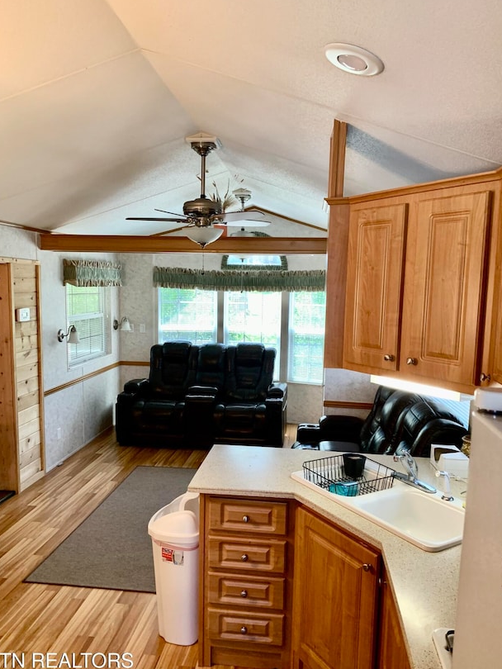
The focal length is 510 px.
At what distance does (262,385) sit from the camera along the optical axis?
6.59 metres

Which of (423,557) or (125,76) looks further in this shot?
(125,76)

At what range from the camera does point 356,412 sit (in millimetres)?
5097

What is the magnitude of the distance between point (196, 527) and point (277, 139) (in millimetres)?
2281

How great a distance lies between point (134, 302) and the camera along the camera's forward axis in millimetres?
7389

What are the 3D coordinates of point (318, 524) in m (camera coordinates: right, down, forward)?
(0.29, 0.82, 2.19)

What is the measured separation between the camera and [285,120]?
8.72 ft

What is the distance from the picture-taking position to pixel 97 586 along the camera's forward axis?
3216 millimetres

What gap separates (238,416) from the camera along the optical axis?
19.6 ft

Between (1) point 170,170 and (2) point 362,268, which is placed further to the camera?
(1) point 170,170

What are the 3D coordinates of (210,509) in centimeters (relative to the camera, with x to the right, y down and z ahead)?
(-20, 84, 241)

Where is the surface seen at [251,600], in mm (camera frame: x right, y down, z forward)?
(2, 1299, 2459)

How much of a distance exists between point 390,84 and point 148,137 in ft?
7.32

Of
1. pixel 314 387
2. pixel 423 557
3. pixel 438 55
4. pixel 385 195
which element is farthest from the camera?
pixel 314 387

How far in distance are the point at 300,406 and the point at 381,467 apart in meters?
4.65

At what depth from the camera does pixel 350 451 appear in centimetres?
416

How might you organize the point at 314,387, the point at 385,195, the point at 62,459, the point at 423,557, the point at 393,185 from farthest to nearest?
the point at 314,387, the point at 62,459, the point at 393,185, the point at 385,195, the point at 423,557

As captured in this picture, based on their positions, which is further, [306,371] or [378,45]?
[306,371]

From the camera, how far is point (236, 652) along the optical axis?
2552 mm

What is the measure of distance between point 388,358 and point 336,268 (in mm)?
496

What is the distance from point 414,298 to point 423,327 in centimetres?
12

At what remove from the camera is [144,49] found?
2.37m

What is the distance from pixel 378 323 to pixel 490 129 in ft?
2.73
